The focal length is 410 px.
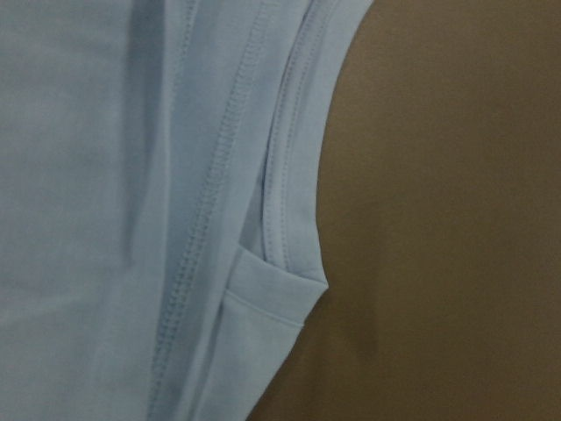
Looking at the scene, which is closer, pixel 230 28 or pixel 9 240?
pixel 9 240

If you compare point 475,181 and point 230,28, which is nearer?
point 230,28

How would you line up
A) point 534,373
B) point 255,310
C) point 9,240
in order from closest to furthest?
point 9,240
point 255,310
point 534,373

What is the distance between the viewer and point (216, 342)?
0.154m

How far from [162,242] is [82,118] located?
0.053m

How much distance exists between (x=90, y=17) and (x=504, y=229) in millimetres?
216

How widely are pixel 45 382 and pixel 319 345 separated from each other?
10.1cm

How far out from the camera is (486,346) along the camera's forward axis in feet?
0.661

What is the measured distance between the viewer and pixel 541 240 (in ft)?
0.734

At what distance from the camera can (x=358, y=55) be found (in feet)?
0.636

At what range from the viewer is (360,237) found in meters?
0.183

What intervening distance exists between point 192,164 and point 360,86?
0.090 m

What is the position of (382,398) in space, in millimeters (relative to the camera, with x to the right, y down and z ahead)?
(44, 83, 178)

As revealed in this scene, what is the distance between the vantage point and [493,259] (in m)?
0.210

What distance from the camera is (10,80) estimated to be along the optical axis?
0.459 feet

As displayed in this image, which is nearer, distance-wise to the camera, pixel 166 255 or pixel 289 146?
pixel 166 255

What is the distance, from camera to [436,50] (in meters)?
0.212

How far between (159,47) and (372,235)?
0.120 m

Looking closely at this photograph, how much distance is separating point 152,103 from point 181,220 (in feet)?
0.153

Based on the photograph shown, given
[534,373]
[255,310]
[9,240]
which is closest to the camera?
[9,240]

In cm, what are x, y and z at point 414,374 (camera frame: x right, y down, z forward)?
(6.0, 7.5, 18.5)

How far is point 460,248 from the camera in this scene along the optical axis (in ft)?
0.665

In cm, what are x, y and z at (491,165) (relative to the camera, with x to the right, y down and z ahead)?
(11.2, -2.3, 21.7)
